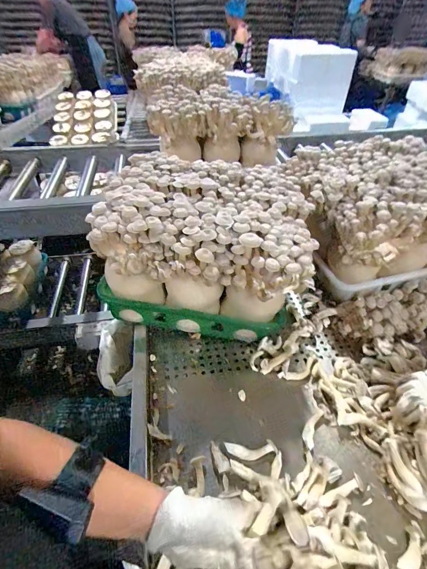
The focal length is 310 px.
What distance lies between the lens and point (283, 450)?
605 mm

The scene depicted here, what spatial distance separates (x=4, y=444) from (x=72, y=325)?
4.132 ft

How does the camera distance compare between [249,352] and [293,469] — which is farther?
[249,352]

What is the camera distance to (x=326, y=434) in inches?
24.22

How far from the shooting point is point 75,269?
78.71 inches

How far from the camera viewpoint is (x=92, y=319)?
1.501m

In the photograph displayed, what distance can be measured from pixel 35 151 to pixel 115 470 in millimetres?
1586

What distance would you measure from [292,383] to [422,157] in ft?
2.534

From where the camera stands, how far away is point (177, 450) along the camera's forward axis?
0.588 m

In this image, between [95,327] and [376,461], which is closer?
[376,461]

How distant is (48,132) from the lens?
7.275ft

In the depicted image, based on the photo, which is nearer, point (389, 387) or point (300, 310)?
point (389, 387)

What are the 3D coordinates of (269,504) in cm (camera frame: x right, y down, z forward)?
(6.0, 23.6, 34.5)

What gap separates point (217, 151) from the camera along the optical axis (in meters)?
1.106

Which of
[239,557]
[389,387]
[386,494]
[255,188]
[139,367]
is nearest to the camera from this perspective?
[239,557]

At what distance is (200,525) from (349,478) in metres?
0.360

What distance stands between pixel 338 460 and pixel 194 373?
0.324m

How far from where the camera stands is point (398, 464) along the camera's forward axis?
537 mm

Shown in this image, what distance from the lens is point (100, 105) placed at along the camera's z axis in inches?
96.43

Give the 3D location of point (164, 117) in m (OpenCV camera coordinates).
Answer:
(-0.158, -0.540, 0.984)

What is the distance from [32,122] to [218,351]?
248.8 centimetres

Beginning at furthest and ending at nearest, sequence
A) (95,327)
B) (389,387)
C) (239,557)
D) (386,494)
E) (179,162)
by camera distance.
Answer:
1. (95,327)
2. (179,162)
3. (389,387)
4. (386,494)
5. (239,557)

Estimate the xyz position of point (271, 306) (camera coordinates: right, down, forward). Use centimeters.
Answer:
(13.7, 5.1, 73.8)
